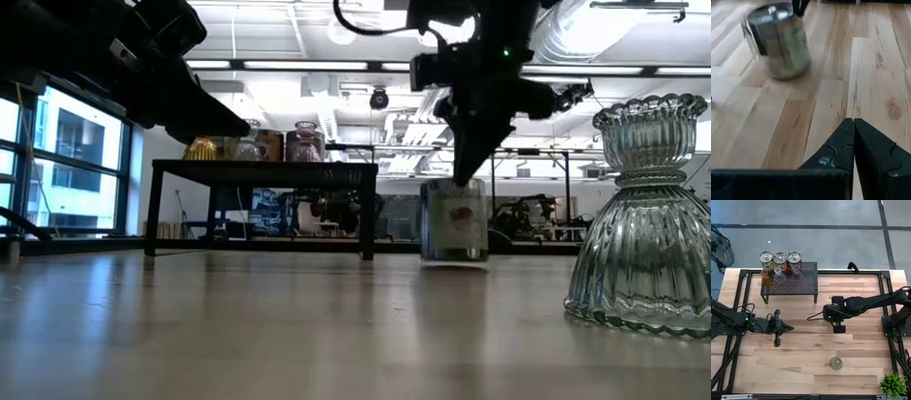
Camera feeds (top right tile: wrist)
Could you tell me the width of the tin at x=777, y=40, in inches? The real-world width of the tin at x=777, y=40 is close to 3.3 inches.
